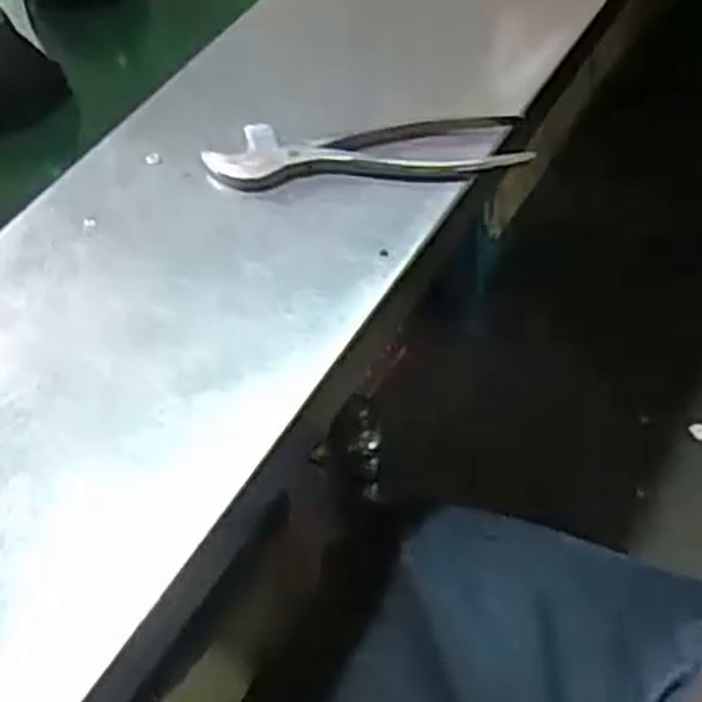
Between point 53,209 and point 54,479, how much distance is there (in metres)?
0.184

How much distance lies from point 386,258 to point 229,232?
3.70 inches

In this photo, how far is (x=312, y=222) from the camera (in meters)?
0.553

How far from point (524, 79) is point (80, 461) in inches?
31.07

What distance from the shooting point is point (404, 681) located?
1.965 feet

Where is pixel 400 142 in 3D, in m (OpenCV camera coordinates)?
(0.030, -0.129, 0.580)

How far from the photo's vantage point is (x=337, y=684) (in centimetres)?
58.5

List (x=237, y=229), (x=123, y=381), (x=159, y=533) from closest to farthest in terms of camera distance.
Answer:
(x=159, y=533)
(x=123, y=381)
(x=237, y=229)

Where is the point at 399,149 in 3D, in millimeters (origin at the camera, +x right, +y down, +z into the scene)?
(29, -124, 574)

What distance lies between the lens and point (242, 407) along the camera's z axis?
478mm

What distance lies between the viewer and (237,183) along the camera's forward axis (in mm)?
563

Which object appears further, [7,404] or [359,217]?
[359,217]

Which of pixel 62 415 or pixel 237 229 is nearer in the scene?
pixel 62 415

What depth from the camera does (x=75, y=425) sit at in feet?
1.534

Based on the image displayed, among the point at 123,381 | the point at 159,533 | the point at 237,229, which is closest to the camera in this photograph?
the point at 159,533

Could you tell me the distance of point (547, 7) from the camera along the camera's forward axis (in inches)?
40.15

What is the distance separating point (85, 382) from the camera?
18.99 inches

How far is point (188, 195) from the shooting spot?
57.4 centimetres

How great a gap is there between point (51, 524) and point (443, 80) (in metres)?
0.746

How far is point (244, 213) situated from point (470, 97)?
58.4 centimetres

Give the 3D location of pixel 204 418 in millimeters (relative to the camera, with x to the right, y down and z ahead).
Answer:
(-74, 33, 475)

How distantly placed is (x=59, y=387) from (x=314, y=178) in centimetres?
19.5
